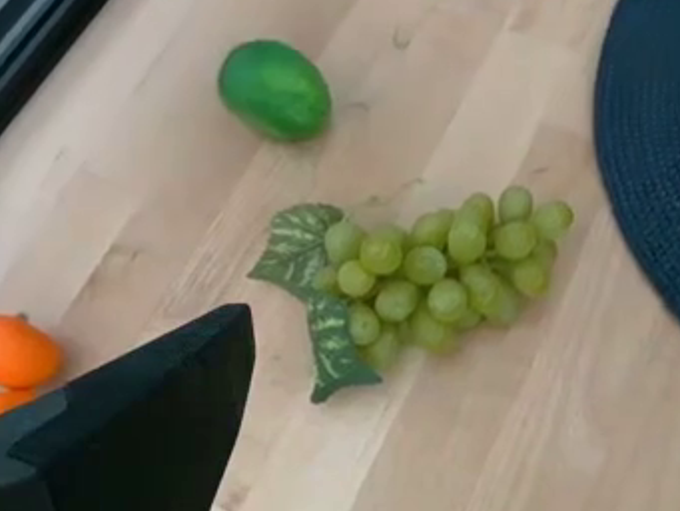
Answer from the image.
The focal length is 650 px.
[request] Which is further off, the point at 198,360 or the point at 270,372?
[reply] The point at 270,372
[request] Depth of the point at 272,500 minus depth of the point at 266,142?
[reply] -2.6 inches
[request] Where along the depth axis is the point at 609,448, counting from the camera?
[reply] 11.1 inches
